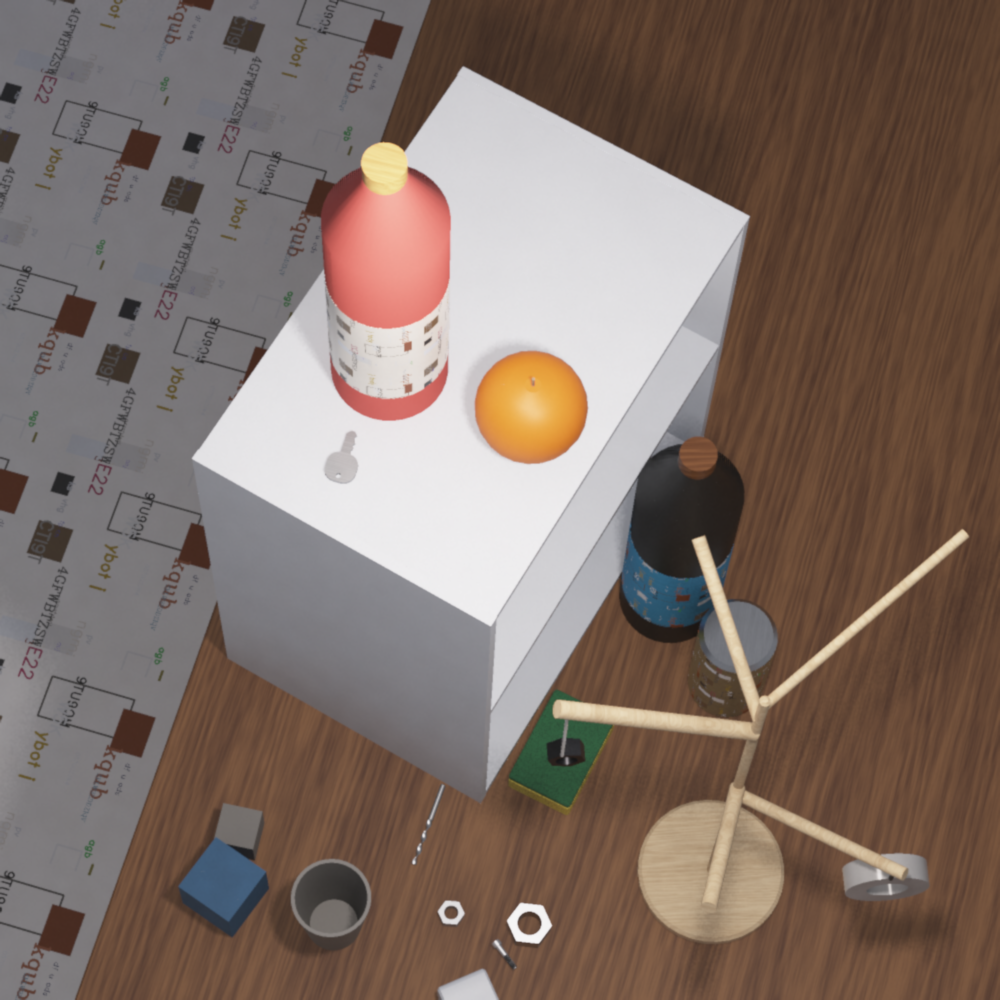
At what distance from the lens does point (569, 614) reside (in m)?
2.626

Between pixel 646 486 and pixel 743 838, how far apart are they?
0.336 metres

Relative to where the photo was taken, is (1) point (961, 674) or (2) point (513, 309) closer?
(2) point (513, 309)

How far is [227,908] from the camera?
2472 mm

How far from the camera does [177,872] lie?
253.6cm

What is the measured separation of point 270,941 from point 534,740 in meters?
0.279

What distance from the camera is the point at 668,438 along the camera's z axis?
2693mm

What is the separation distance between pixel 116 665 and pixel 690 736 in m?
0.996

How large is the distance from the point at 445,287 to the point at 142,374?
149.3cm

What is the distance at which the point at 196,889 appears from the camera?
2478 mm

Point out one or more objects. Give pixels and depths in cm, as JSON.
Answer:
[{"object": "nut", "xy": [570, 752], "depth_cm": 222.9}]

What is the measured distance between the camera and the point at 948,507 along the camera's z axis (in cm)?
268.3

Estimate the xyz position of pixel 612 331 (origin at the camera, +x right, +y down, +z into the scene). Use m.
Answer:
(0.085, -0.127, 2.262)

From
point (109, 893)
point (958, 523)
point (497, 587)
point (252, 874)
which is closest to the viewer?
point (497, 587)

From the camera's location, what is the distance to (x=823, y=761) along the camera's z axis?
2588 millimetres

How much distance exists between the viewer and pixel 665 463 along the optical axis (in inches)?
94.47

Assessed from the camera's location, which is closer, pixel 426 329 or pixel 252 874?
pixel 426 329

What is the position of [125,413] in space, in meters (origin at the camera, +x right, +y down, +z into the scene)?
(-0.437, -0.101, 3.512)
